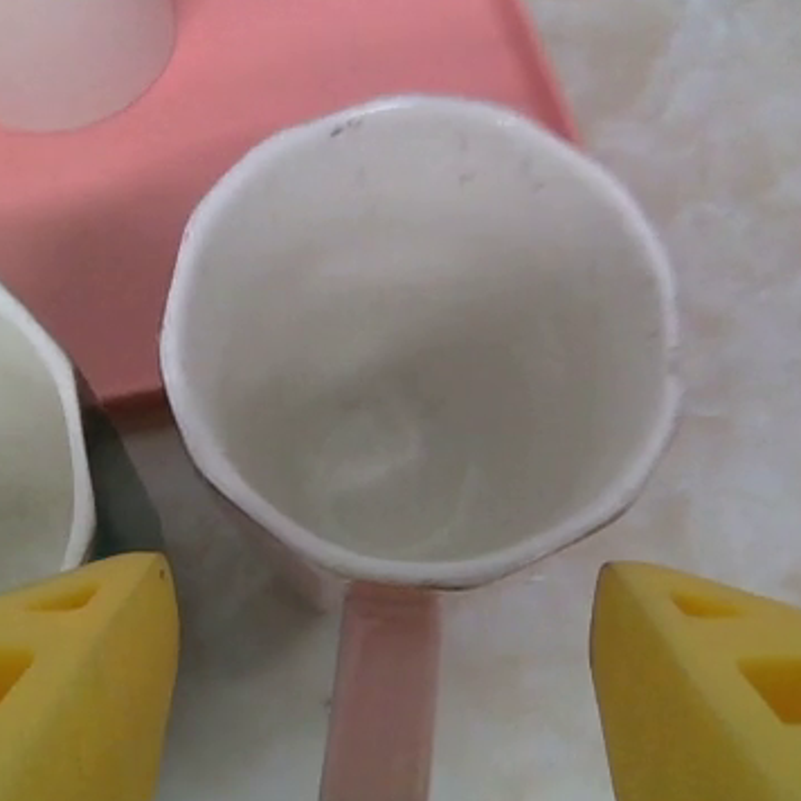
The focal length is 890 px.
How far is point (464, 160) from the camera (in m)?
0.163
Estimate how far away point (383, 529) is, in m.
0.233
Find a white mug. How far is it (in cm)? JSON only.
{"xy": [410, 322], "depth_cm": 19.7}
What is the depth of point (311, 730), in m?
0.211
